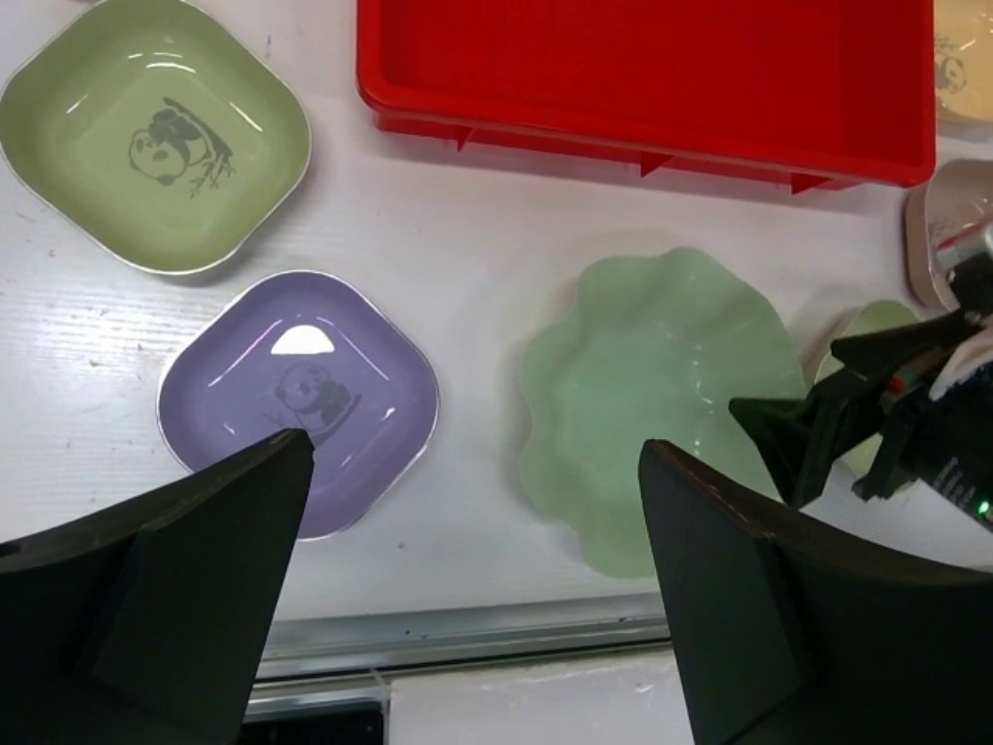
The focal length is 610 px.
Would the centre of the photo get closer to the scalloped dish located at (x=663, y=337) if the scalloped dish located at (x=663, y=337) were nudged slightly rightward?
no

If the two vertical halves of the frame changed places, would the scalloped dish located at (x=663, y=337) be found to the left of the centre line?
yes

